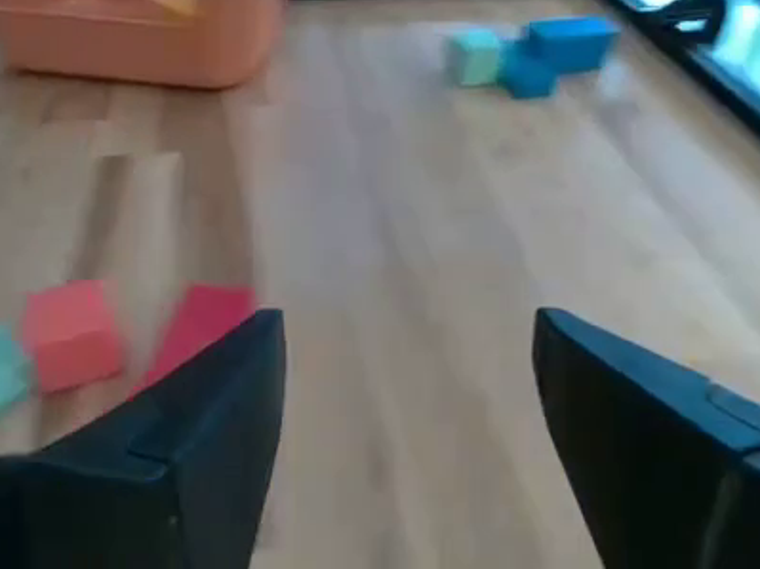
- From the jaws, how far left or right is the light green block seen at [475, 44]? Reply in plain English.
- The sideways correction needed to align the end effector with the light green block seen at [475, 44] is 6.8 cm to the right.
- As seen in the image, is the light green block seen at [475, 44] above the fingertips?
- Yes.
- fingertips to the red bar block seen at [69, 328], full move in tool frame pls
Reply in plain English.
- In the end effector's frame, the offset from the fingertips to the red bar block seen at [69, 328] is 11.8 cm to the left, 5.9 cm down and 10.6 cm forward.
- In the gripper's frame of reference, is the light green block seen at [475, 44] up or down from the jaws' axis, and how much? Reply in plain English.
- Seen from the wrist camera, the light green block seen at [475, 44] sits off the gripper axis vertically, at 2.5 cm up.
